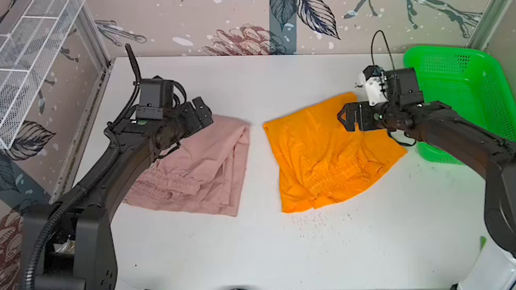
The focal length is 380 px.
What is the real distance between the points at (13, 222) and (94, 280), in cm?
54.9
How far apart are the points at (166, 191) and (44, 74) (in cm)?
37.5
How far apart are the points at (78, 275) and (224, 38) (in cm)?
87.4
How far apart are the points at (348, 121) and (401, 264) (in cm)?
32.8
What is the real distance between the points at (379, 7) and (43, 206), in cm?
99.1
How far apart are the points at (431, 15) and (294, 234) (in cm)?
75.8
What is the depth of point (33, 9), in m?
0.863
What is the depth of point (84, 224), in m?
0.440
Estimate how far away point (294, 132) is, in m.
0.994
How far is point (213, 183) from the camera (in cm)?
93.9
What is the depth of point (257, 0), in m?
1.118
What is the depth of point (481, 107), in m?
1.089
